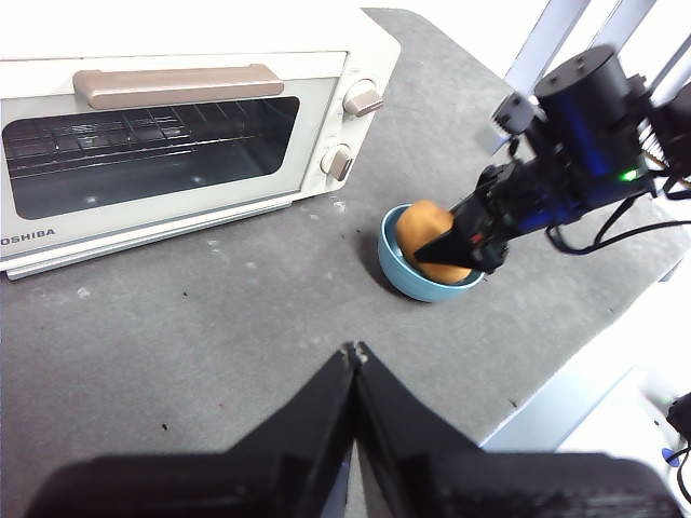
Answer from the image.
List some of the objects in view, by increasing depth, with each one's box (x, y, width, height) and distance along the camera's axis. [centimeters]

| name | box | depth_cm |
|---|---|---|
| white toaster oven | [0, 2, 399, 276] | 40.4 |
| blue bowl | [378, 204, 106, 98] | 49.5 |

